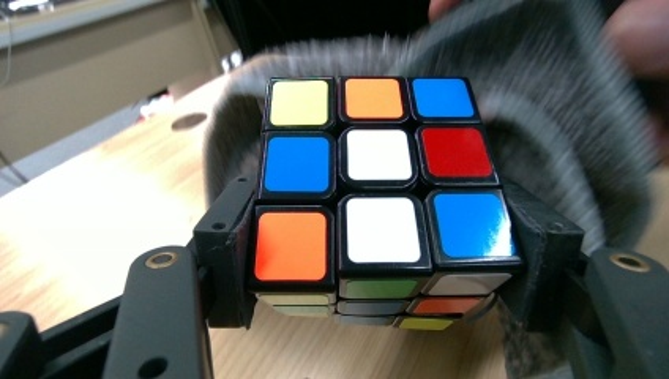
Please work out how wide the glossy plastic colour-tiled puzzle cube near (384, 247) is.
Around 6.0 cm across.
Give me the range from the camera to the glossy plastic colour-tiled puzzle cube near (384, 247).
Depth: 7.6 cm.
